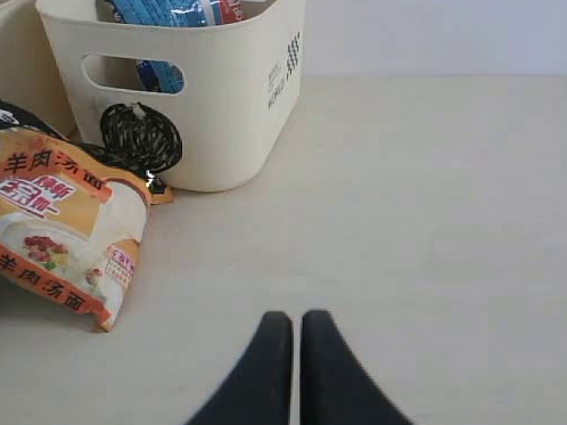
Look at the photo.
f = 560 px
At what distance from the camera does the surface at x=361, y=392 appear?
8.4 cm.

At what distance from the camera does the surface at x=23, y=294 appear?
38.3 cm.

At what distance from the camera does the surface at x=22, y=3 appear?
43.4 cm.

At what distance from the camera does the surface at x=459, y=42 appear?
63.2 cm.

